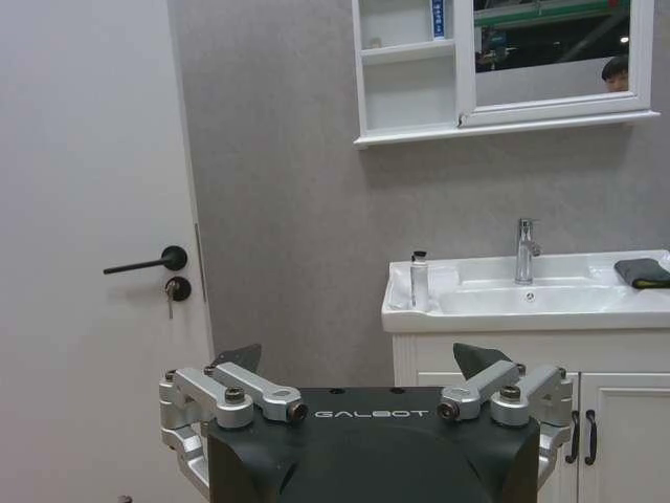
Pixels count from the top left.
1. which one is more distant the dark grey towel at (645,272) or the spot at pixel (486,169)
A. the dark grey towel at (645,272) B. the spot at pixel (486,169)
B
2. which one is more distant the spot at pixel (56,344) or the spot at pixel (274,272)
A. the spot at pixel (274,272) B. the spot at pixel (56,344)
A
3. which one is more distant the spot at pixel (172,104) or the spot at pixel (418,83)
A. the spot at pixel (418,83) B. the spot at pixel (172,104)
A
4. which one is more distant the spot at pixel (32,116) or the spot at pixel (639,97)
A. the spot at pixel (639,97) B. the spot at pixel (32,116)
A
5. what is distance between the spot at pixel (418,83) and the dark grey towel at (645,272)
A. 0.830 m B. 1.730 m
A
